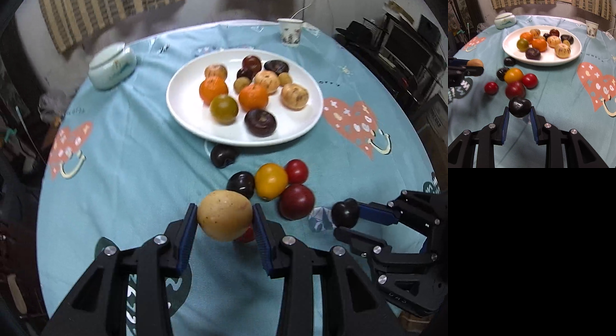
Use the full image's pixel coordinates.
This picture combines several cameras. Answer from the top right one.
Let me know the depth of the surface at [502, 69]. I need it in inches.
7.8 in
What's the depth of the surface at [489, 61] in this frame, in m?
0.259 m
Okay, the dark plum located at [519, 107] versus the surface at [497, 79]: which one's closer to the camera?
The dark plum located at [519, 107]
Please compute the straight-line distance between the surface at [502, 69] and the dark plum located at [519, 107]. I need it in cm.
12.3 cm
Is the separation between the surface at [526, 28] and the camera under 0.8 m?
Yes
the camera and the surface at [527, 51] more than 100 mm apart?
Yes
